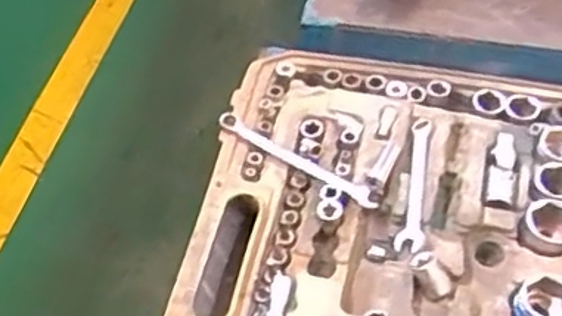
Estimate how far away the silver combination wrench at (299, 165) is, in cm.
71.5
